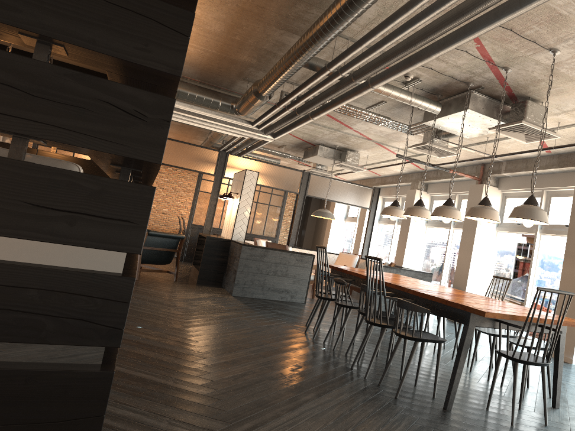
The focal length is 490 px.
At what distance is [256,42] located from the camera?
5.75 meters

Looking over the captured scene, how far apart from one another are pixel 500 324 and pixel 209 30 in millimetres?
4343

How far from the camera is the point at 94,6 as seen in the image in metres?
2.28

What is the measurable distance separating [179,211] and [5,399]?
14877mm

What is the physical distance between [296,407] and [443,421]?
1.00 metres

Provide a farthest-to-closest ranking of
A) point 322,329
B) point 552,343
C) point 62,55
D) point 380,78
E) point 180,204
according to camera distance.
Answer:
point 180,204 → point 322,329 → point 380,78 → point 552,343 → point 62,55

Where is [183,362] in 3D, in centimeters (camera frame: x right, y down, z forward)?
(-74, 112, 415)

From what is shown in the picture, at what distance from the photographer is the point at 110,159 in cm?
259

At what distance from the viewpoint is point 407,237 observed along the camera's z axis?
11.4 m

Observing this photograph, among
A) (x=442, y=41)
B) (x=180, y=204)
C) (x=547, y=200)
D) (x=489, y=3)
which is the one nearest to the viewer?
(x=489, y=3)

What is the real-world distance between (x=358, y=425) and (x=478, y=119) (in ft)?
13.0

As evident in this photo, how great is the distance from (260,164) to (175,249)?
161 inches

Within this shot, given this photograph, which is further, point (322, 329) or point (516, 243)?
point (516, 243)

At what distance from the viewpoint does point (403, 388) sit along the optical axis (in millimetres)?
3994

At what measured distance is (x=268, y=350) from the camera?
4.83 m

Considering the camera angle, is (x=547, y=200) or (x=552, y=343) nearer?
(x=552, y=343)

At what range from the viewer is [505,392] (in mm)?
4134

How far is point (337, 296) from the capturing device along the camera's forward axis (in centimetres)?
537

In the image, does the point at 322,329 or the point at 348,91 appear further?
the point at 322,329

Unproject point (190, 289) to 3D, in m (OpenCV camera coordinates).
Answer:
(-1.39, 1.15, 8.34)

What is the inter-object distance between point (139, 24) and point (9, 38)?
500mm

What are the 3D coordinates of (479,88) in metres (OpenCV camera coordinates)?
(2.08, -1.44, 5.19)

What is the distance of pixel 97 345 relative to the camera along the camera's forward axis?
2296mm
